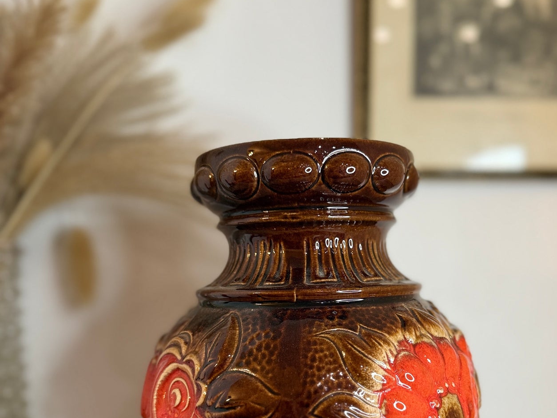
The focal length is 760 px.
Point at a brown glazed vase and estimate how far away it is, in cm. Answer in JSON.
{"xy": [313, 404], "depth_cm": 35.0}
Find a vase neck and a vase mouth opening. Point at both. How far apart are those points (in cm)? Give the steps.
Vase neck: at (308, 256), depth: about 38.3 cm
Vase mouth opening: at (304, 173), depth: about 36.7 cm
Offset in the image plane: about 3.9 cm
Depth offset = 38.3 - 36.7 = 1.6 cm
Straight-line distance = sqrt(offset in the image plane^2 + depth offset^2) = sqrt(3.9^2 + 1.6^2) = 4.2 cm
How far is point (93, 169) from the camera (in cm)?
50.9
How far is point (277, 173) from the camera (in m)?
0.37
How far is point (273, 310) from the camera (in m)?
0.38
